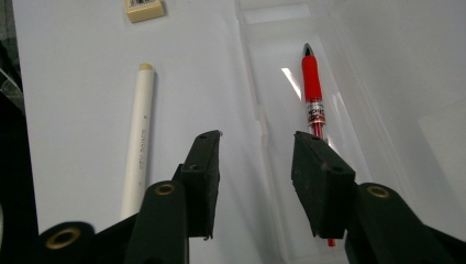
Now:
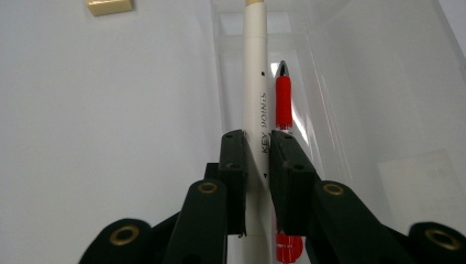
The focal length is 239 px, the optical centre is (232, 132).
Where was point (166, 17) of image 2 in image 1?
[194, 18]
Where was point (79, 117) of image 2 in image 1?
[121, 107]
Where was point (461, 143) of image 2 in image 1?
out of view
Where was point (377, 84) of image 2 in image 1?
[405, 58]
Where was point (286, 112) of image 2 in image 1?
[315, 87]
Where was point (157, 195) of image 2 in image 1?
hidden
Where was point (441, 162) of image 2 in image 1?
out of view
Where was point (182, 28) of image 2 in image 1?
[210, 25]
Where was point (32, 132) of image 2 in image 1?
[81, 123]
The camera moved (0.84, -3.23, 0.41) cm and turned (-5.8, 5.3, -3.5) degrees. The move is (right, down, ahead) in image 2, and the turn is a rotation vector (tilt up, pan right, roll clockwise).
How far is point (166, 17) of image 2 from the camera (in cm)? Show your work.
In image 1: (194, 18)
Lens distortion: small
Without the rotation = (194, 18) rotated by (5.8, -5.3, 3.5) degrees = (176, -19)
Parallax in y = -19 - 17 = -36 px
Pixels from centre = -19 - 132 = -151 px
Depth = (focal length · move down - pixels from centre · move ahead) / parallax = (239 · (-3.23) - (-151) · 0.41) / (-36) = (-771.97 - (-61.91)) / (-36) = -710.06 / (-36) = 19.7 cm
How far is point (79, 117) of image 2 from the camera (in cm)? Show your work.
In image 1: (121, 107)
Lens distortion: small
Without the rotation = (121, 107) rotated by (5.8, -5.3, 3.5) degrees = (93, 72)
Parallax in y = 72 - 117 = -45 px
Pixels from centre = 72 - 132 = -60 px
Depth = (focal length · move down - pixels from centre · move ahead) / parallax = (239 · (-3.23) - (-60) · 0.41) / (-45) = (-771.97 - (-24.6)) / (-45) = -747.37 / (-45) = 16.6 cm
